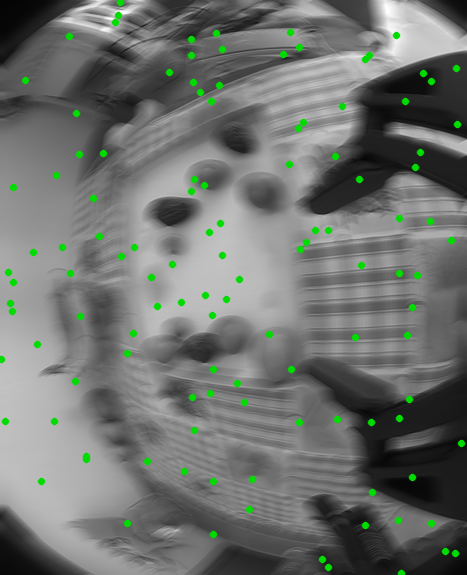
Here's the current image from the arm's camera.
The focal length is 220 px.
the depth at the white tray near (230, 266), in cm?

~23.0 cm

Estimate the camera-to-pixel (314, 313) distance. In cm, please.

~19.9 cm

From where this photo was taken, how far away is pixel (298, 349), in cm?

~20.4 cm

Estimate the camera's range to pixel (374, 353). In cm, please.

~17.3 cm

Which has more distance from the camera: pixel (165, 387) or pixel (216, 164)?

Pixel (165, 387)

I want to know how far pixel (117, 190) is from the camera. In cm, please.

~31.1 cm

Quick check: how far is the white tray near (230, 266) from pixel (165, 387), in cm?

~21.9 cm

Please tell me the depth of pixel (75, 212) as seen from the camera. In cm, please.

~40.8 cm

